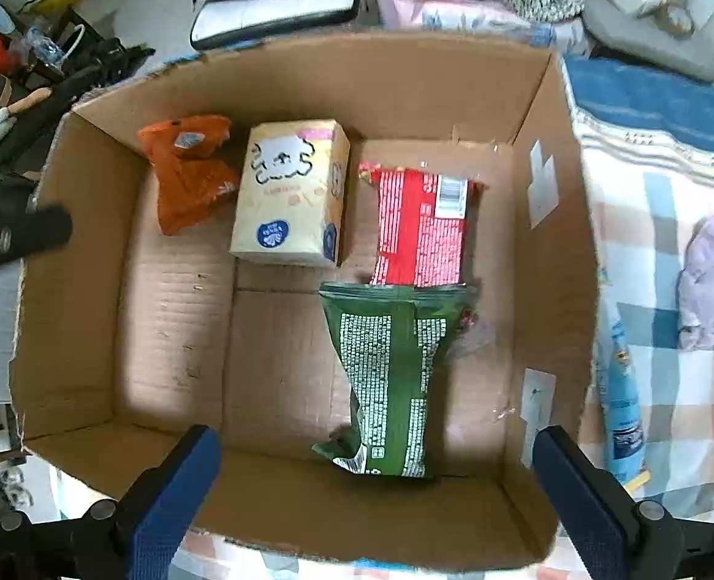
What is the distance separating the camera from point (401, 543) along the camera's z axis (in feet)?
0.47

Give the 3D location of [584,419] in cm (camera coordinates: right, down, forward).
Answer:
(9.4, 5.2, 12.9)

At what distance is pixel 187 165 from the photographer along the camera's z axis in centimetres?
23.9

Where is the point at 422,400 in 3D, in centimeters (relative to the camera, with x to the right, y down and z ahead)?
(3.5, 5.9, 19.5)

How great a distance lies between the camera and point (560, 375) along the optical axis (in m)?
0.16

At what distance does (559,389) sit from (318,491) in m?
0.15

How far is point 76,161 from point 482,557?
378 millimetres

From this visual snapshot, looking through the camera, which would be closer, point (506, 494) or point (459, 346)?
point (506, 494)

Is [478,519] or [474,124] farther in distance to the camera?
[474,124]

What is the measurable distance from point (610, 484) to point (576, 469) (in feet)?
0.03

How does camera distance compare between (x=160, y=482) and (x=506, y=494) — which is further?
(x=506, y=494)

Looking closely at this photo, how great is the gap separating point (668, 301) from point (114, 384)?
1.564 ft

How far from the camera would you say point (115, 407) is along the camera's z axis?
0.928ft

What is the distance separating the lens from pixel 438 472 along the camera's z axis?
0.23 m

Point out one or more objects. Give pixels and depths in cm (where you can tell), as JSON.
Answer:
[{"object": "lilac cloth", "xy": [713, 278]}, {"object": "cardboard box", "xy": [72, 334], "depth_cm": 24.4}]

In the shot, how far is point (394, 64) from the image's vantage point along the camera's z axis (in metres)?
0.19

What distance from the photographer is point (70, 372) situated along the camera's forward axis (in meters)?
0.24

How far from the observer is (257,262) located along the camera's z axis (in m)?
0.28
